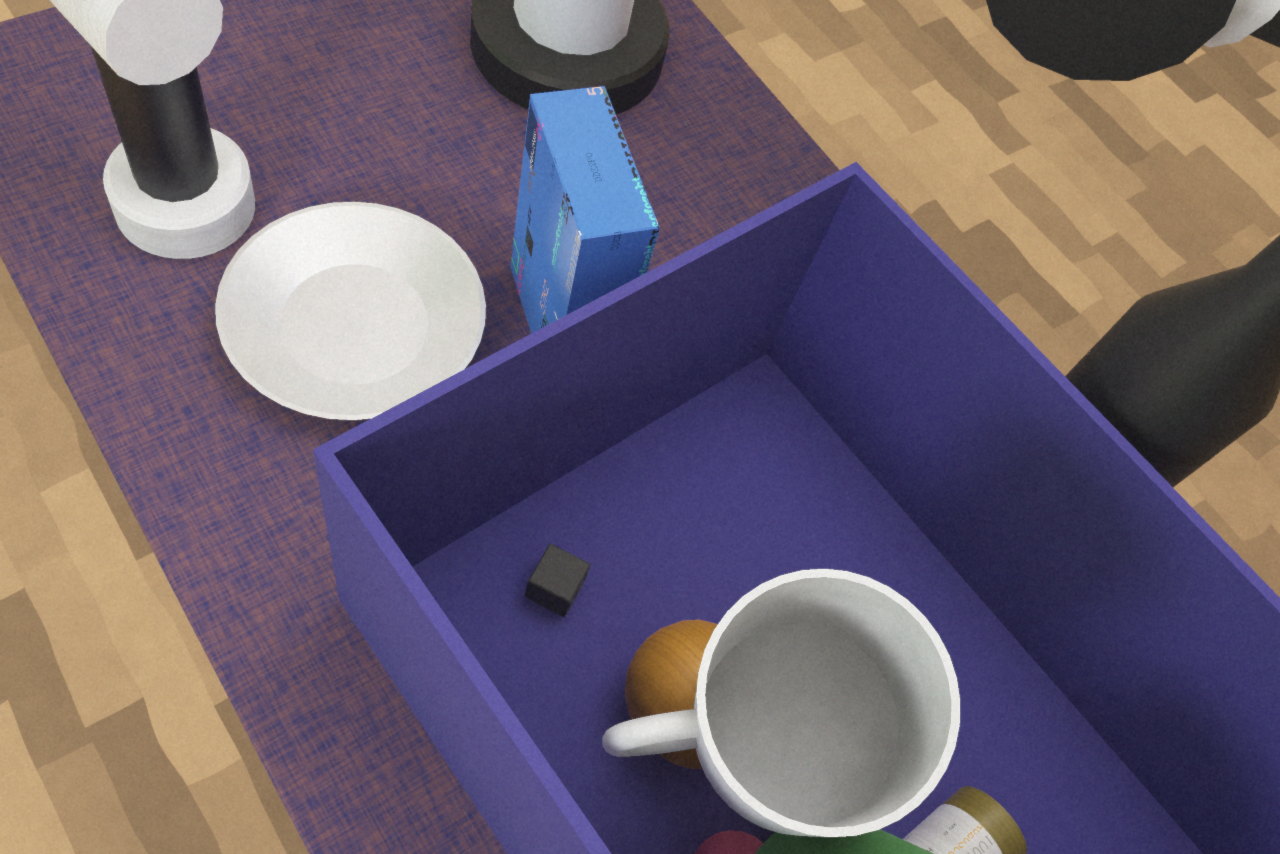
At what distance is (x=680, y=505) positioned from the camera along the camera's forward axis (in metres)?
0.647

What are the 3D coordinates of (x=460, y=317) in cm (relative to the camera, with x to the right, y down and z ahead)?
(-10.5, -6.4, 66.8)

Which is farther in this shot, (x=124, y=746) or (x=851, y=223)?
(x=124, y=746)

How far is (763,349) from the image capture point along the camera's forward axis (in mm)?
696

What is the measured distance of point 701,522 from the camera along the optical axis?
2.112ft

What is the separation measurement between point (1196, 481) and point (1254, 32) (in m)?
1.220

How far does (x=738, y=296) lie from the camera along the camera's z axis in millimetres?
594

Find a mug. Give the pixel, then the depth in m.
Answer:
(815, 707), 0.494 m

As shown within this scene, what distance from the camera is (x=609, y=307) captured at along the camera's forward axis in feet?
1.645

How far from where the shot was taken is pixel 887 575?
0.647m

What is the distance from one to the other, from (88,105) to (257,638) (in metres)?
0.371

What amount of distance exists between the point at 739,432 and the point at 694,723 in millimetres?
288

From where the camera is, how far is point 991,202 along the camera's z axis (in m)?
1.808

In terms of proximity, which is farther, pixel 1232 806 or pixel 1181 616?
pixel 1232 806

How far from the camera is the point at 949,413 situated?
593 millimetres

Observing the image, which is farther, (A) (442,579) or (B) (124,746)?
(B) (124,746)

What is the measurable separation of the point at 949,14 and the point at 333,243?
64.41 inches

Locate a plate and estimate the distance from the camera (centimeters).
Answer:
[349, 309], 67.1 centimeters

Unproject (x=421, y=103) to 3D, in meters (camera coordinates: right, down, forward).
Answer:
(-0.146, -0.216, 0.761)
